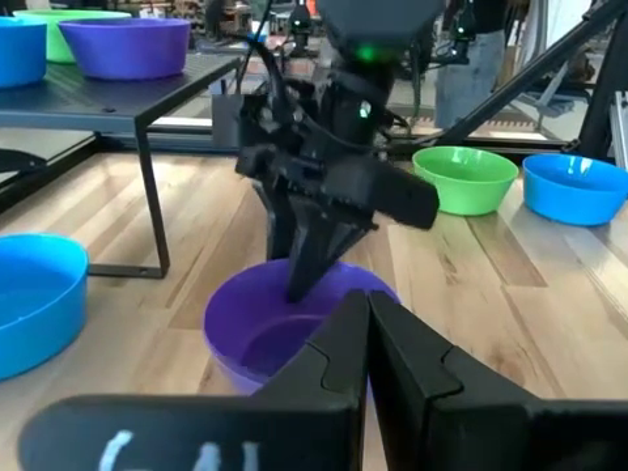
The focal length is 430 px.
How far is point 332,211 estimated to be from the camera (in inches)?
10.31

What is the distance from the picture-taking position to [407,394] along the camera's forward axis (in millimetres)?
69

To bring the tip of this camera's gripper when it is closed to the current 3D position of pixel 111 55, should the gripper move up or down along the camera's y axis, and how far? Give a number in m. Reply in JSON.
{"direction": "up", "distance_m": 0.181}

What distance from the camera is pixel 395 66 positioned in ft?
0.862

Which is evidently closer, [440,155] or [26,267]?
[26,267]

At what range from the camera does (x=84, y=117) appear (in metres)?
0.297

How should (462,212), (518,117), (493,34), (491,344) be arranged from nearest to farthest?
(491,344) → (462,212) → (493,34) → (518,117)

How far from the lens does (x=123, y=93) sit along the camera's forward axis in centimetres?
35.5

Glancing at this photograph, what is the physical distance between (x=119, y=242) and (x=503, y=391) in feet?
1.348

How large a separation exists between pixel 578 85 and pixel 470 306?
3281mm

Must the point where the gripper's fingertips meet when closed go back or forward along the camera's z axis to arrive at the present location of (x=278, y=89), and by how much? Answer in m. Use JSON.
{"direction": "forward", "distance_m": 0.145}

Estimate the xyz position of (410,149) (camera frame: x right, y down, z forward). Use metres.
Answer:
(0.141, -0.125, 0.615)

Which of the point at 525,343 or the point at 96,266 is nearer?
the point at 525,343

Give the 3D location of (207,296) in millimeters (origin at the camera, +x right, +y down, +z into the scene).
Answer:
(-84, 48, 340)

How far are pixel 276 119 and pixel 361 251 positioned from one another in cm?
17.8

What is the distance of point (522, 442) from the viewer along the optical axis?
0.124ft

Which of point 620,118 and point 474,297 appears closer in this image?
point 474,297

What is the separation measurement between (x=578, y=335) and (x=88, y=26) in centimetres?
47.2

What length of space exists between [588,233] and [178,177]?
48.4 centimetres

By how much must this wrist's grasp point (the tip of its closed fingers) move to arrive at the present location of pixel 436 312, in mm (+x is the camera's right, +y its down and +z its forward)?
(80, 39, 215)

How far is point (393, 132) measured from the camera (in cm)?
64.9

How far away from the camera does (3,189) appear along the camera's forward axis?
0.472 metres

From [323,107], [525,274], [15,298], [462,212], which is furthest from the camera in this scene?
[462,212]

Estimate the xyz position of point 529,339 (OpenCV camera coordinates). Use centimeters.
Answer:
(15.5, 7.5, 29.6)

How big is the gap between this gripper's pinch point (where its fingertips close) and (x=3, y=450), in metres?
0.229

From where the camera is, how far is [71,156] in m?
0.573

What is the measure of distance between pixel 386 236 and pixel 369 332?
349 millimetres
